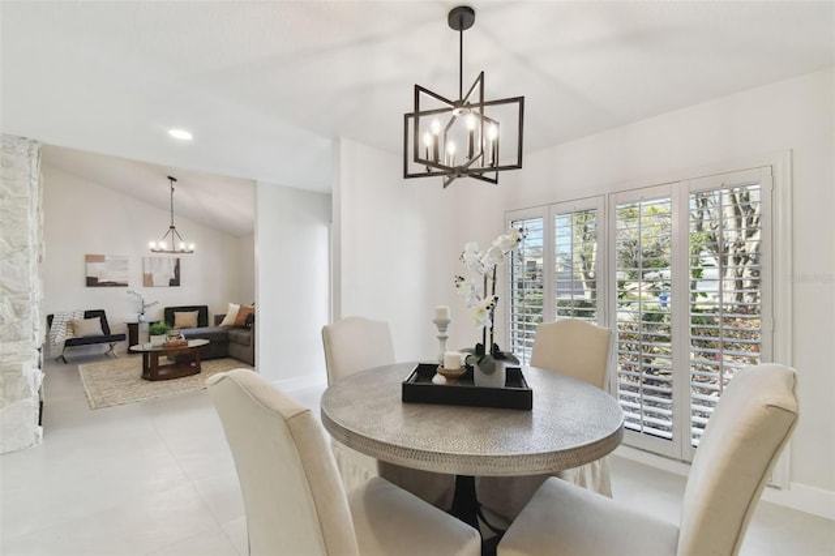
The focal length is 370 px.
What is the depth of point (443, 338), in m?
1.754
